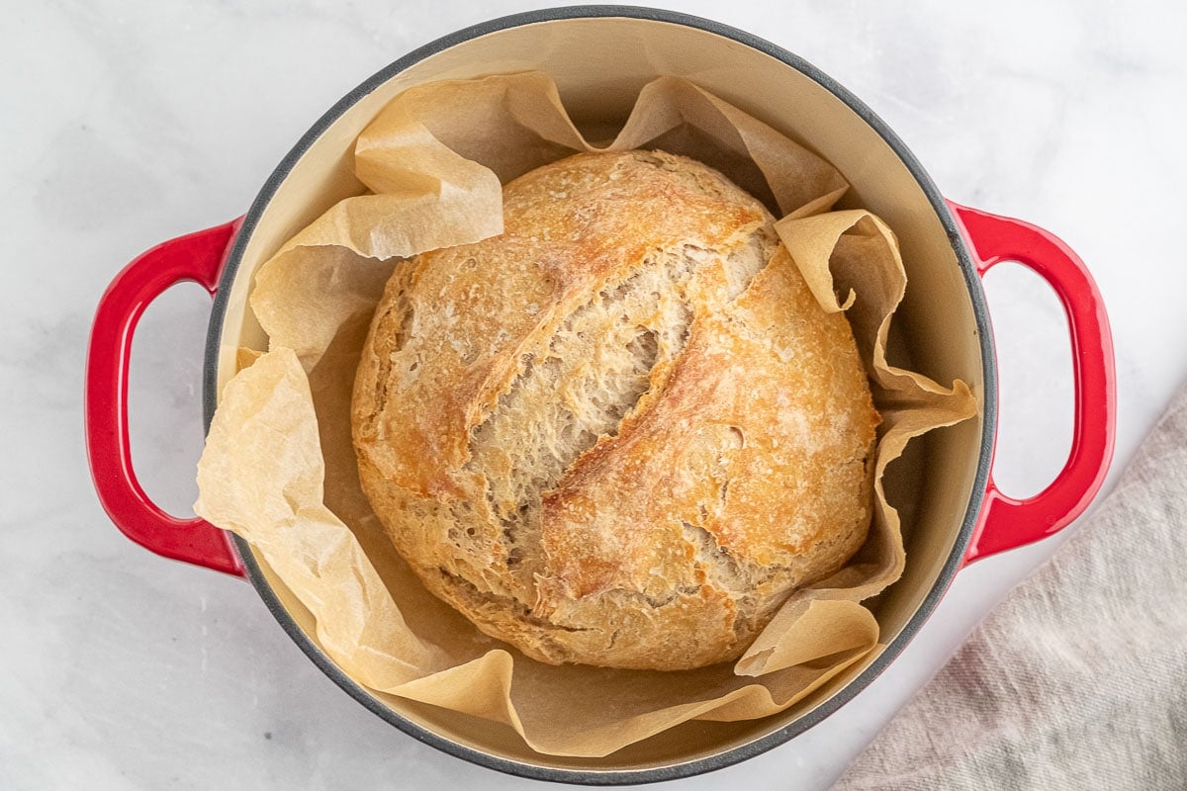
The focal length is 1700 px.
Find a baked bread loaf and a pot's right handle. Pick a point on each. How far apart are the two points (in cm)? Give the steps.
Baked bread loaf: pixel (615, 417), depth ≈ 56.2 cm
Pot's right handle: pixel (1087, 382), depth ≈ 55.7 cm
Gap in the image plane ≈ 15.5 cm
Depth gap = 56.2 − 55.7 = 0.5 cm
Distance = √(gap in the image plane² + depth gap²) = √(15.5² + 0.5²) = 15.5 cm
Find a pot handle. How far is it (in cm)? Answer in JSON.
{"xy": [113, 399], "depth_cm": 54.7}
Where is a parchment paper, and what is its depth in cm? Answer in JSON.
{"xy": [314, 381], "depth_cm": 61.7}
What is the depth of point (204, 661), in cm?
65.0
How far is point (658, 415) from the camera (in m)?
0.551
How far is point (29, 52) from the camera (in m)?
0.643
